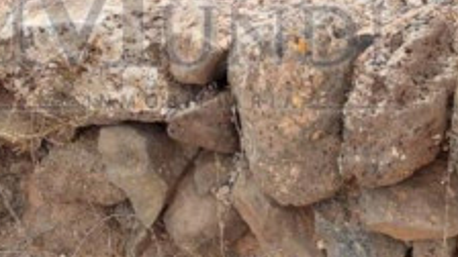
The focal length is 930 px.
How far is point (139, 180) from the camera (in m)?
2.785
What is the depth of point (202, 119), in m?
2.637
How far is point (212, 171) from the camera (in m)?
2.753
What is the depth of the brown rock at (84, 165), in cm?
288.3
